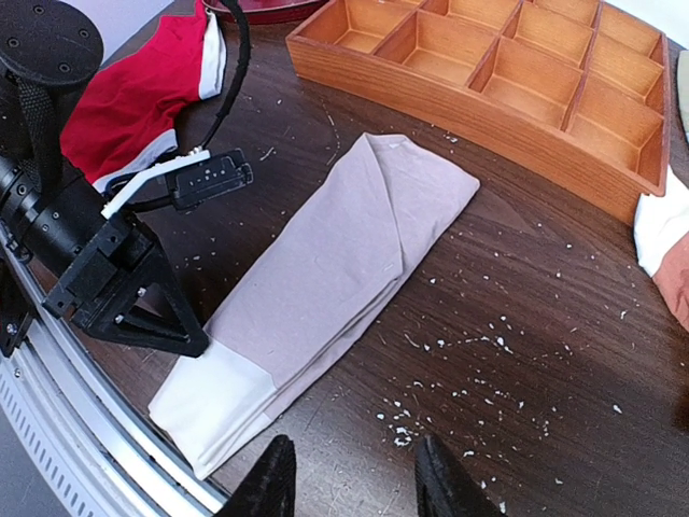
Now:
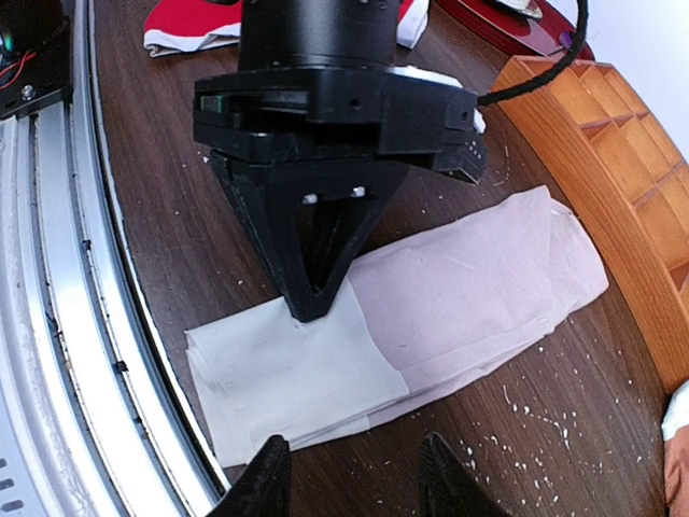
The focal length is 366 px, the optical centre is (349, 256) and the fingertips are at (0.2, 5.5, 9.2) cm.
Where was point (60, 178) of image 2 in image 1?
[62, 367]
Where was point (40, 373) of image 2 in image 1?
[115, 487]
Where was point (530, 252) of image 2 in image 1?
[363, 208]
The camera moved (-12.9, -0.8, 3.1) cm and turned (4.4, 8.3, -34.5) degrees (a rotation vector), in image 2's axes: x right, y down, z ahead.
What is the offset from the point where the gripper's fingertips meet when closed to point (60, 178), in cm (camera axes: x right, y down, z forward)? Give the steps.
Same point in image 1: (62, 367)
Lens distortion: too large to triangulate
Depth ≈ 17.7 cm
Right of the camera ≈ -18.2 cm
Down from the camera ≈ -4.9 cm
Offset = (right, down, depth) - fingertips = (-18.2, -4.9, 17.7) - (0.2, 5.5, 9.2) = (-18.4, -10.4, 8.5) cm
Between the fingers? no
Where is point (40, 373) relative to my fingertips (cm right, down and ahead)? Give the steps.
Same point in image 1: (115, 487)
Lens distortion: too large to triangulate
Depth ≈ 13.3 cm
Right of the camera ≈ -15.7 cm
Down from the camera ≈ 5.9 cm
Offset = (right, down, depth) - fingertips = (-15.7, 5.9, 13.3) - (0.2, 5.5, 9.2) = (-15.9, 0.4, 4.1) cm
Between the fingers? no
